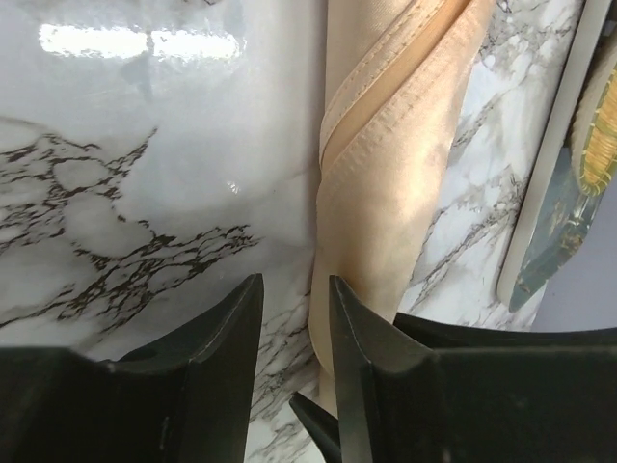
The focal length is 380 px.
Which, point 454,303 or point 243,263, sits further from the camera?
point 454,303

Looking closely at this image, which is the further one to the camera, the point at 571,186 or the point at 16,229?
the point at 571,186

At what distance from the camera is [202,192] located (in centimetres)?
12.6

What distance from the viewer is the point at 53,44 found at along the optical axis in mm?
86

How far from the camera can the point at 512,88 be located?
0.259 metres

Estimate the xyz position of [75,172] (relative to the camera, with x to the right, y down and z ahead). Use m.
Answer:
(-0.062, -0.017, 0.098)

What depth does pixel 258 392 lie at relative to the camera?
0.609ft

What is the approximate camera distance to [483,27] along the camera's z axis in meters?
0.118

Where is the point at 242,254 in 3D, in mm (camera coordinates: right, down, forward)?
(-27, 7, 147)

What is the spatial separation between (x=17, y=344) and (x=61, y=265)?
0.081ft

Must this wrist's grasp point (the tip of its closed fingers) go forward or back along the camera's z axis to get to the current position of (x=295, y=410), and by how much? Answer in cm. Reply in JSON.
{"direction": "forward", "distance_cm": 3.0}

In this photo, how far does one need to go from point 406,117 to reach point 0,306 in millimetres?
127

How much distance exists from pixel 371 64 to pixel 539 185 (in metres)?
0.294

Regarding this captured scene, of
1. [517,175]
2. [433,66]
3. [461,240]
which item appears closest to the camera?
[433,66]

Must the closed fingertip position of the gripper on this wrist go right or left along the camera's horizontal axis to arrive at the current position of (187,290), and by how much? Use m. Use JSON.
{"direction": "left", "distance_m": 0.038}

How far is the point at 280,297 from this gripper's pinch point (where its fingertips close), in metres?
0.025

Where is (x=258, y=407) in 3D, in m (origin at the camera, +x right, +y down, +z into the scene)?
(-0.027, 0.087, 0.190)

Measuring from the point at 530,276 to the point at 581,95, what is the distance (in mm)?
241

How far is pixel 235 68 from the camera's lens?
0.118 metres

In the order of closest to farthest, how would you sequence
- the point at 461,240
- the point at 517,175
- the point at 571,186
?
the point at 461,240
the point at 517,175
the point at 571,186

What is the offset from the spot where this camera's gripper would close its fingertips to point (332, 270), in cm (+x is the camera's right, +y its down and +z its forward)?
(1.5, -0.4, 0.8)

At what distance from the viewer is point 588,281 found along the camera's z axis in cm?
58.6

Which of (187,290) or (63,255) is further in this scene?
(187,290)

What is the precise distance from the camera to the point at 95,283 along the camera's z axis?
11.2cm

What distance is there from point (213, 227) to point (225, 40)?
6.0 cm

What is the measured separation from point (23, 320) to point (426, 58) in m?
0.137

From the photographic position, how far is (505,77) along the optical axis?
0.246m
